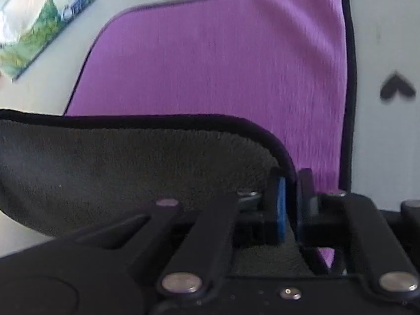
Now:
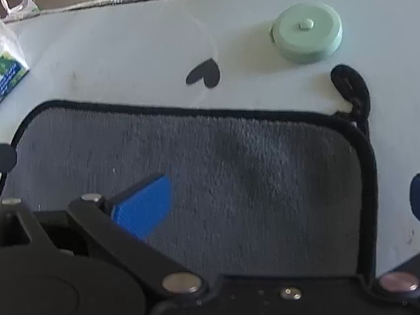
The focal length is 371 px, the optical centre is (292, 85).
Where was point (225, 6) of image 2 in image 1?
out of view
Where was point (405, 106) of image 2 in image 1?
out of view
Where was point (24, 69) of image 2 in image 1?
out of view
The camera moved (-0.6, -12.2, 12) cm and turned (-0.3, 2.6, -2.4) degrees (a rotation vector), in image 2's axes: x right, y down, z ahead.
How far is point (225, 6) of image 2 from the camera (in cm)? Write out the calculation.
Same point in image 1: out of view, so can't triangulate
Estimated depth: about 30.6 cm
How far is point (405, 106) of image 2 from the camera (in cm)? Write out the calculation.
Same point in image 1: out of view, so can't triangulate
Estimated depth: about 22.8 cm
